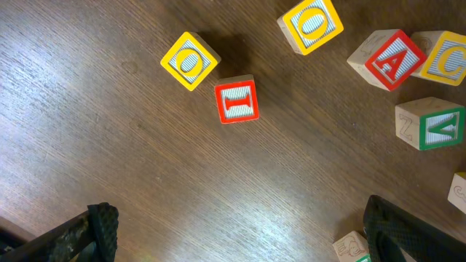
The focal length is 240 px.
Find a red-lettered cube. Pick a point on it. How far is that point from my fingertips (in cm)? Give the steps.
Where the fingertips would meet: at (231, 215), depth ≈ 9.5 cm
Red-lettered cube: at (235, 88), depth ≈ 17.1 cm
Forward = object depth - fingertip depth = 17.1 - 9.5 = 7.6 cm
Right of the fingertips ≈ 0.2 cm
Down from the fingertips ≈ -6.5 cm
Distance = sqrt(forward^2 + right^2 + down^2) = sqrt(7.6^2 + 0.2^2 + (-6.5)^2) = 10.0 cm
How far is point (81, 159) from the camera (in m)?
0.24
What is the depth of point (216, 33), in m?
0.19
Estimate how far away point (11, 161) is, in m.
0.24
